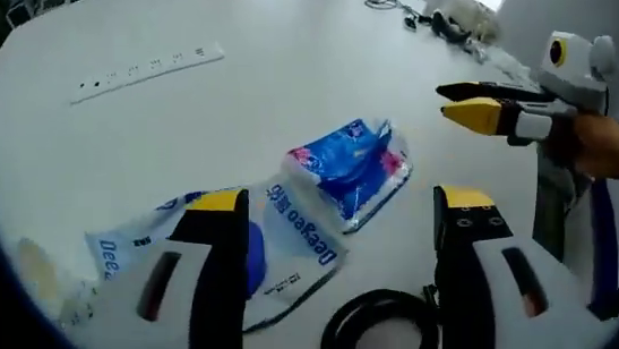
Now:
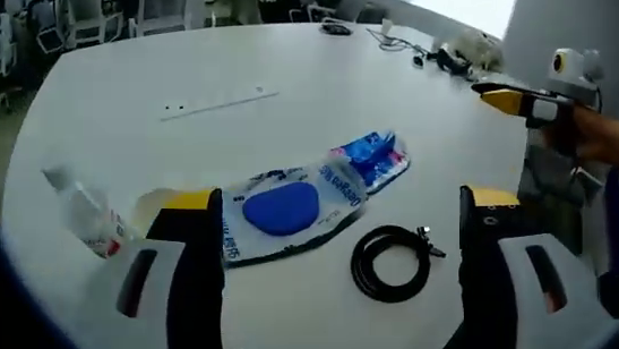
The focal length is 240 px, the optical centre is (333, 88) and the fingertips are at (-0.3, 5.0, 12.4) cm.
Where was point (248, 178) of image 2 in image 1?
[154, 208]
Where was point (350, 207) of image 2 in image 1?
[318, 267]
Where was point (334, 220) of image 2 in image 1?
[291, 290]
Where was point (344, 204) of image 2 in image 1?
[308, 260]
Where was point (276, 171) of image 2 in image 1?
[198, 194]
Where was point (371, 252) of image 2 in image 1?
[350, 333]
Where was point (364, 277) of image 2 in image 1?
out of view
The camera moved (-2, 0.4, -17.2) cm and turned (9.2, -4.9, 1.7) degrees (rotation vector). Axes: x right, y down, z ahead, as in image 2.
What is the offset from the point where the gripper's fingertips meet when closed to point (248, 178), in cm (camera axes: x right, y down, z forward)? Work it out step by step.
In image 1: (154, 208)
Lens distortion: too large to triangulate
Depth by eye: about 31.8 cm
Right of the camera: about -12.5 cm
Down from the camera: about 13.1 cm
Offset = (right, down, depth) - fingertips = (-12.5, 13.1, 31.8) - (-0.3, 5.0, 12.4) = (-12.2, 8.1, 19.4) cm
Is that point where the fingertips would close? no
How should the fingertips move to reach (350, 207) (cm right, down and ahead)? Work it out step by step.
In image 1: (318, 267)
Lens distortion: too large to triangulate
Depth by eye: about 30.2 cm
Right of the camera: about 2.3 cm
Down from the camera: about 16.4 cm
Offset = (right, down, depth) - fingertips = (2.3, 16.4, 30.2) - (-0.3, 5.0, 12.4) = (2.6, 11.4, 17.8) cm
Is that point where the fingertips would close? no
